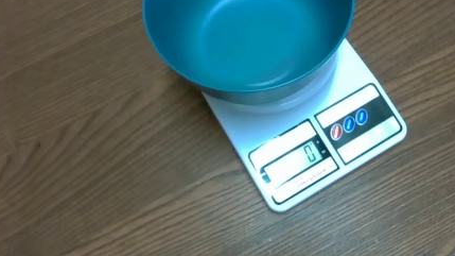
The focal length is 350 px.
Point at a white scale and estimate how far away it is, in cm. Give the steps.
Location: (307, 137)
Opposite edges: (240, 156), (373, 77)
Apparent size = sqrt((373 - 240)^2 + (156 - 77)^2) = 155 px
Real size: about 15.0 cm
Distance = focal length * real size / apparent size = 350 * 15.0 / 155 = 33.9 cm
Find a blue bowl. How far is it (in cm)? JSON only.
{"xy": [248, 26], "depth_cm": 33.3}
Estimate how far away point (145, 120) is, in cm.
35.5
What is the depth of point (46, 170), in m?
0.343
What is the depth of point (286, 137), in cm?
32.3
